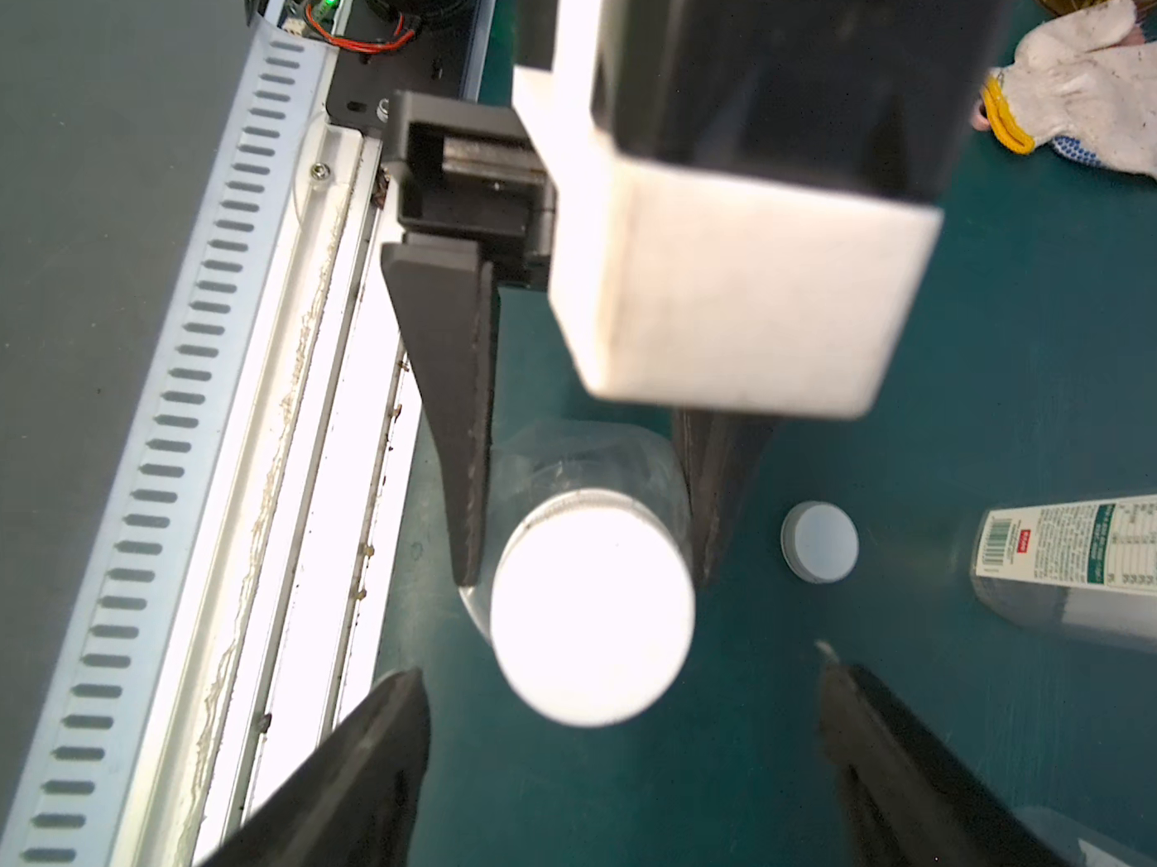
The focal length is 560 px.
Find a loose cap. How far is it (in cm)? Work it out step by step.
Pixel: (818, 541)
Opposite edges: (780, 542), (859, 542)
Size in the image = 859 − 780 = 79 px
Physical size ≈ 4.5 cm
Distance from the camera = focal length × physical size / size in the image = 560 × 4.5 / 79 = 31.9 cm
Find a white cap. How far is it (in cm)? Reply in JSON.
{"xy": [591, 620], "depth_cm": 10.4}
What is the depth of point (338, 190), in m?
0.315
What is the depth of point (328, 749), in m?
0.073
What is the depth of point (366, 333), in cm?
29.9
